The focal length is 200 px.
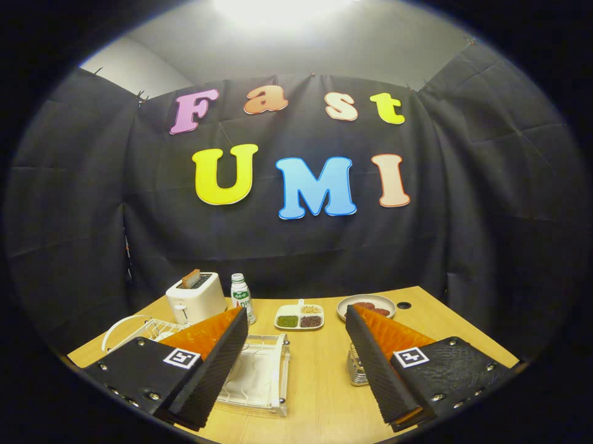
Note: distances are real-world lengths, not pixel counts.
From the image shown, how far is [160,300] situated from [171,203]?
0.510 meters

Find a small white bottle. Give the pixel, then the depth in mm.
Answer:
(241,295), 518 mm

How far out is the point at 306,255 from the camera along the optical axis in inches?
33.98

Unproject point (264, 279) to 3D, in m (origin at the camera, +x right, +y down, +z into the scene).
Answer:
(-0.143, 0.288, 0.844)

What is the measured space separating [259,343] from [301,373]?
0.507 feet

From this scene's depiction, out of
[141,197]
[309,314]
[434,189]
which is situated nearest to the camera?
[309,314]

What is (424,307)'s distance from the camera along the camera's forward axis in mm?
498

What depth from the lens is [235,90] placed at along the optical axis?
2.891 ft

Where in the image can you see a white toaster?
[196, 297]

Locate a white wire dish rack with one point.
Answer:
(262, 369)

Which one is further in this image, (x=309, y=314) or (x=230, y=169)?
(x=230, y=169)

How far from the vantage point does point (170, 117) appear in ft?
2.738

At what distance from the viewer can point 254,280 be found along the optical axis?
0.840 meters

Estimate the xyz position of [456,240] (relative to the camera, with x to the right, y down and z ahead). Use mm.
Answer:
(811, 96, 791)

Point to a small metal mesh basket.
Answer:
(356,369)

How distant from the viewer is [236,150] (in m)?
0.863

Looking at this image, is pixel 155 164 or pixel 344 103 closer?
pixel 155 164

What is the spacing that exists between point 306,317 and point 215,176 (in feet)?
2.482

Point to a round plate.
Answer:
[365,306]

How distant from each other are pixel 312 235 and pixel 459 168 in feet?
2.928

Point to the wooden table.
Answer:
(320, 395)

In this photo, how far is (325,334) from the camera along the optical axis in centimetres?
46.8

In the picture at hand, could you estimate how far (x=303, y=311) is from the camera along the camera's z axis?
0.586 meters
